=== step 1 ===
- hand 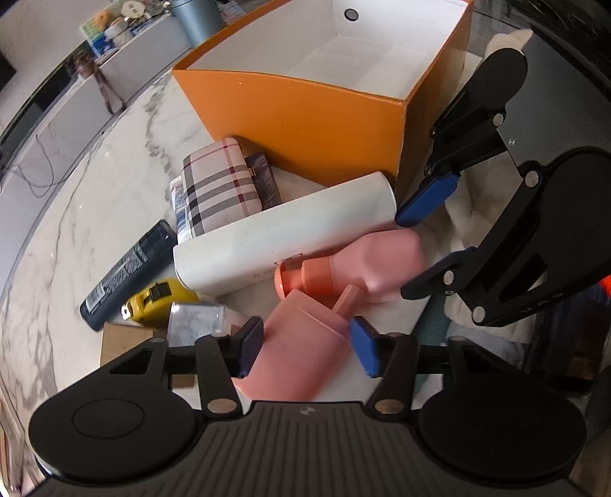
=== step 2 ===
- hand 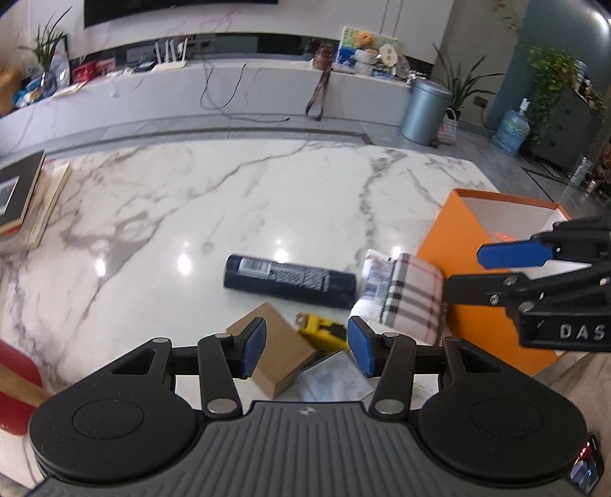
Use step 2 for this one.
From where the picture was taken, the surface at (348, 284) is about 0.283m away.
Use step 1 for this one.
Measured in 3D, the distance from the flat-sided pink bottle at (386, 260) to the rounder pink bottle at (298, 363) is 0.083m.
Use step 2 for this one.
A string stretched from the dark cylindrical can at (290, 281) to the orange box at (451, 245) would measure 0.181m.
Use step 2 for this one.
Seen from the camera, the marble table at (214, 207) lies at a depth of 0.372m.
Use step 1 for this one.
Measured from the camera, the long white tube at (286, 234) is 0.180m away.
